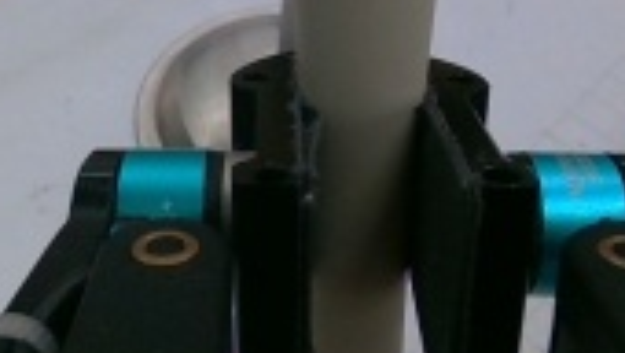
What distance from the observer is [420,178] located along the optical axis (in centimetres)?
9.2

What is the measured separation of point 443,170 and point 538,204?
0.011 meters

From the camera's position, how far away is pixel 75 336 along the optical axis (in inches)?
2.41

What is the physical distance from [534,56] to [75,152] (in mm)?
241

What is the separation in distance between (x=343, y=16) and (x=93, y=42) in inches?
13.84

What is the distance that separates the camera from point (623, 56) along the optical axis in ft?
1.415

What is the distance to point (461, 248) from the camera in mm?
80

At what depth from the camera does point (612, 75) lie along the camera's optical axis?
42.3 cm

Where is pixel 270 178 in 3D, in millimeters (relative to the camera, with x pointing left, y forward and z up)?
(4, 77, 0)

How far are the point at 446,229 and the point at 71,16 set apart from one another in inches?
14.56

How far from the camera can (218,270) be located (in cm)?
6.9

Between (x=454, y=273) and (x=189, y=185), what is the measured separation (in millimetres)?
28

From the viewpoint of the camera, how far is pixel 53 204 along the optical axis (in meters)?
0.346

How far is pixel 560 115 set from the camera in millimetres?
402

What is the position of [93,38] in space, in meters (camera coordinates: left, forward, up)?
(0.114, 0.406, 0.072)

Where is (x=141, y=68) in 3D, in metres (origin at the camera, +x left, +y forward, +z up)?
(0.086, 0.396, 0.055)

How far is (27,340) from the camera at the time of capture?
66 mm
